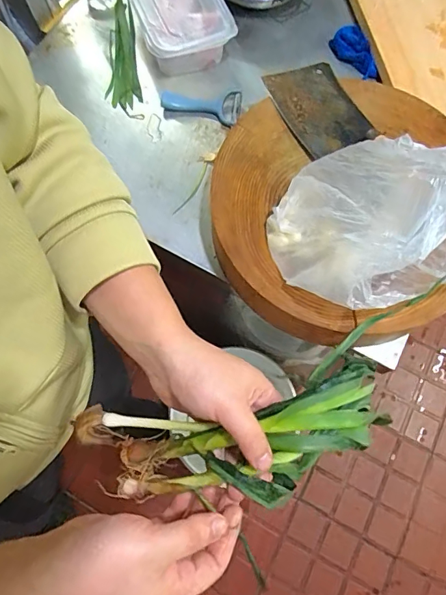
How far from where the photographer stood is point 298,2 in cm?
74.3

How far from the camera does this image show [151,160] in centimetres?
72.5

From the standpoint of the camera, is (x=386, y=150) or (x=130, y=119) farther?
(x=130, y=119)

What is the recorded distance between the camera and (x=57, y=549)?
0.317 meters

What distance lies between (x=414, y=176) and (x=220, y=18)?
18.44 inches

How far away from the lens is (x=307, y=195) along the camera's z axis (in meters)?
0.534

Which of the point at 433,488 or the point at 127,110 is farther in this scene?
the point at 433,488

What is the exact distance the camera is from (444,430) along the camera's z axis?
1386 millimetres

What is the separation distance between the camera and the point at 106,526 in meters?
0.326

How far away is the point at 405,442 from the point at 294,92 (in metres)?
1.139

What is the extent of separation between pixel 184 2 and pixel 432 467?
138.6 centimetres

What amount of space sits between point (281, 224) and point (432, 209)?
182 millimetres

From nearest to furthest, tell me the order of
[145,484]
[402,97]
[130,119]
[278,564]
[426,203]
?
[145,484] → [426,203] → [402,97] → [130,119] → [278,564]

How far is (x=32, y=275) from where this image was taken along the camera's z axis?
32.1 cm

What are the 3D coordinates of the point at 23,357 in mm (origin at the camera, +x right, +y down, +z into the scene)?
(-151, 44, 343)

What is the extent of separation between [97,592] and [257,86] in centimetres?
71.7

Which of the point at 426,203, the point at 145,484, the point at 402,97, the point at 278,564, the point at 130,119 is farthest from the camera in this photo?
the point at 278,564

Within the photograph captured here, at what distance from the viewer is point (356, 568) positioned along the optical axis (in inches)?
50.97

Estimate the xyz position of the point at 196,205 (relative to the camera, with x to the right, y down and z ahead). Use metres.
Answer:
(-0.042, -0.147, 0.690)

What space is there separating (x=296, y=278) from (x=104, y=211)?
0.851 ft

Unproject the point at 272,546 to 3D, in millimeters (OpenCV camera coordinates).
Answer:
(141, 699, 1316)

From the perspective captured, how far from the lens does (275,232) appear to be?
56.9cm

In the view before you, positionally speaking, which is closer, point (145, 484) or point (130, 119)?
point (145, 484)
